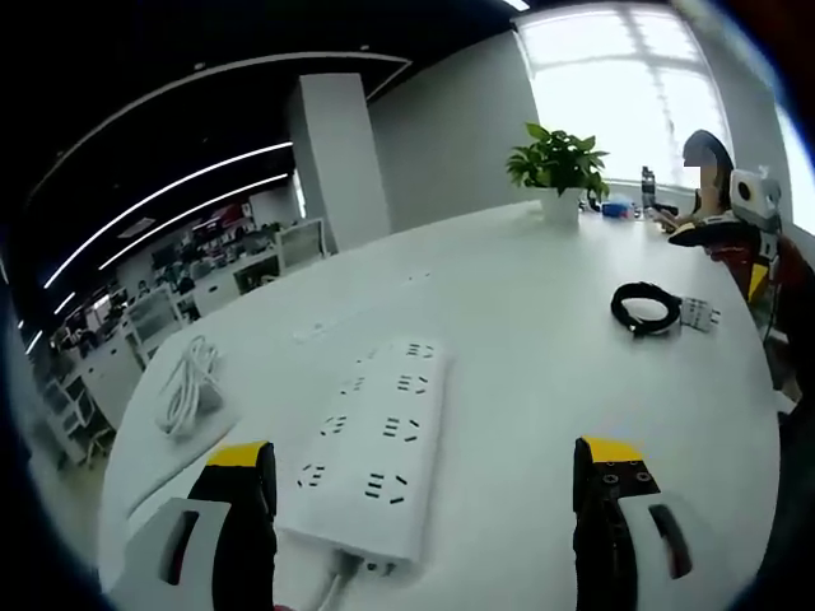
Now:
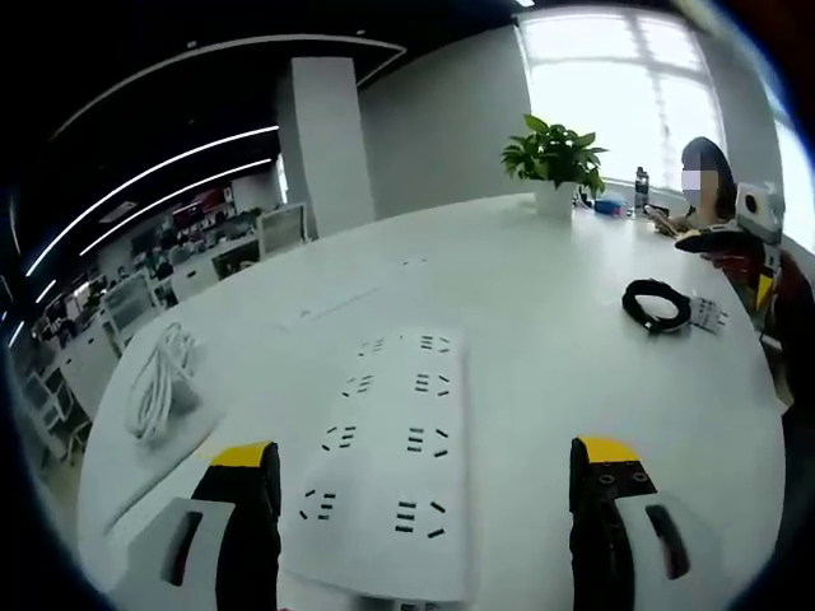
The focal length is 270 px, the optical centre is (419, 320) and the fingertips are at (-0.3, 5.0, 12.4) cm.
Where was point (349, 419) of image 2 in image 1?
[342, 411]
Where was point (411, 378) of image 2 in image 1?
[395, 379]
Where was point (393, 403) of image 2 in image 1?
[378, 399]
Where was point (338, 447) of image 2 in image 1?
[331, 432]
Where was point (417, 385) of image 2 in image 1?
[399, 384]
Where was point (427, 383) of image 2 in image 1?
[408, 383]
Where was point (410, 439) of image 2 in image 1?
[387, 427]
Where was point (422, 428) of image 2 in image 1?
[398, 418]
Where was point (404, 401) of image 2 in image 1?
[387, 397]
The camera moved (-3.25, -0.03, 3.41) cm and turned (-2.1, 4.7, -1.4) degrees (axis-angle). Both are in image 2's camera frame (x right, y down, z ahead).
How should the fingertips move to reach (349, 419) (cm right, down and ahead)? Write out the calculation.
Match in image 1: (342, 411)
Lens distortion: small
Corrected for the turn = (342, 411) rotated by (2.1, -4.7, 1.4) degrees = (316, 400)
Disparity in x = 316 - 349 = -33 px
Pixels from centre = 316 - 419 = -103 px
Depth = (focal length × move right - pixels from centre × move ahead) / disparity = (270 × (-3.25) - (-103) × 3.41) / (-33) = (-877.5 - (-351.23)) / (-33) = -526.27 / (-33) = 15.9 cm
Right of the camera ≈ -4.5 cm
Down from the camera ≈ 6.3 cm
Offset = (right, down, depth) - fingertips = (-4.5, 6.3, 15.9) - (-0.3, 5.0, 12.4) = (-4.2, 1.3, 3.5) cm
Between the fingers? no
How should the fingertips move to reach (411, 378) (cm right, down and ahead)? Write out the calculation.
Match in image 1: (395, 379)
Lens distortion: small
Corrected for the turn = (395, 379) rotated by (2.1, -4.7, 1.4) degrees = (371, 368)
Disparity in x = 371 - 411 = -40 px
Pixels from centre = 371 - 419 = -48 px
Depth = (focal length × move right - pixels from centre × move ahead) / disparity = (270 × (-3.25) - (-48) × 3.41) / (-40) = (-877.5 - (-163.68)) / (-40) = -713.82 / (-40) = 17.8 cm
Right of the camera = (x - centre x) × depth / focal length = (411 - 419) × 17.8 / 270 = -0.5 cm
Down from the camera = (y - centre y) × depth / focal length = (378 - 320) × 17.8 / 270 = 3.8 cm
Offset = (right, down, depth) - fingertips = (-0.5, 3.8, 17.8) - (-0.3, 5.0, 12.4) = (-0.2, -1.2, 5.4) cm
Between the fingers? no
